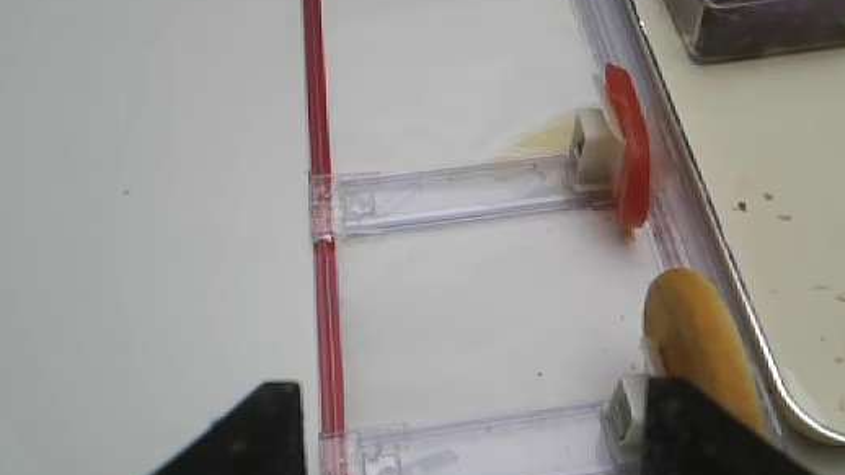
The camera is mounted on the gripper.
lateral gap to the tomato slice seen at column 628, row 165 = right: 0.073 metres
end effector to the tomato slice seen at column 628, row 165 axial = 0.244 metres
